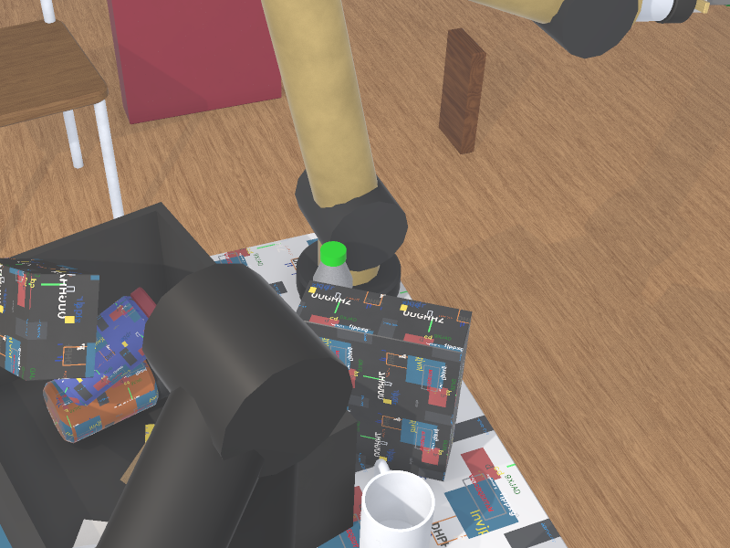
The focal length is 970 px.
Input: For this image, is the camera closer to pixel x=304, y=208 or not, when compared with the mug at x=396, y=510? Write 1 for yes and 0 for no.
Output: 0
Input: I need to know: is the box at x=395, y=372 nearer the camera than pixel x=357, y=237 is? Write 1 for yes and 0 for no.
Output: 1
Input: Need to know if pixel x=120, y=397 is further from the camera than pixel x=424, y=231. Write 1 for yes and 0 for no.
Output: 0
Input: distance camera pixel x=159, y=250
In cm, please.
Output: 117 cm
Input: Please determine how far apart pixel x=137, y=421 and the box at x=395, y=372 are. In cm, please.
Output: 33 cm
Input: Is pixel x=137, y=421 more distant from the camera than 160 cm? Write 1 for yes and 0 for no.
Output: 0
